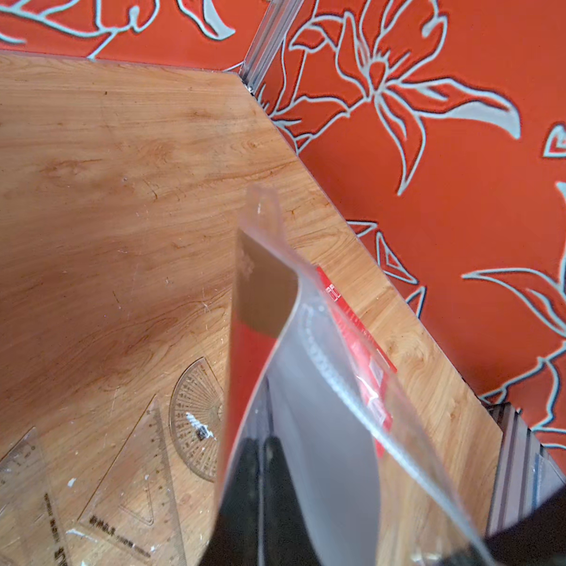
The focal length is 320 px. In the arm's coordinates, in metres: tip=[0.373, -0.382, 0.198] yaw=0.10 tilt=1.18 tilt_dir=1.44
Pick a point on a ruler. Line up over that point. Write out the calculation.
Ruler: pixel (4, 527)
Where the gripper would land: (134, 497)
Error right in the image ≈ -0.069 m
Error up in the image ≈ -0.016 m
Image right, in the arm's axes = (cos(yaw), sin(yaw)) = (cos(0.10), sin(0.10)) = (0.995, 0.100)
Image up, in the arm's axes = (-sin(yaw), cos(yaw)) = (-0.100, 0.995)
Move = error right × image right + error up × image up = -0.069 × (0.995, 0.100) + (-0.016) × (-0.100, 0.995) = (-0.067, -0.023) m
New position = tip + move = (0.373, -0.382) + (-0.067, -0.023) = (0.306, -0.405) m
Distance to move = √((-0.067)² + (-0.023)²) = 0.071 m
Lined up before the move (within 0.02 m)? 0.071 ≥ 0.02, so no
